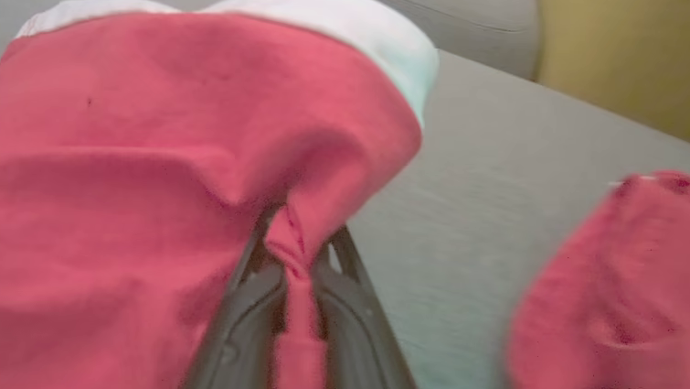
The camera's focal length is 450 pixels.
1. What's the depth to the spot at [545, 379] (meters)? A rough figure will do. Return JSON.
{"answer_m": 0.15}
2. is the spot at [479, 274] more distant from the lens than the spot at [612, 293]
Return JSON.
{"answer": true}
3. Give me the range from the camera to the spot at [566, 56]. (in meters) A rough figure will do. Return JSON.
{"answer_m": 0.50}
4. What is the distance between the camera and the spot at [228, 129] (meters)? A rough figure will do. Return JSON.
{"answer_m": 0.10}
5. Camera distance of the spot at [625, 187] (meters)? A rough figure will do. Return JSON.
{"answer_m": 0.19}
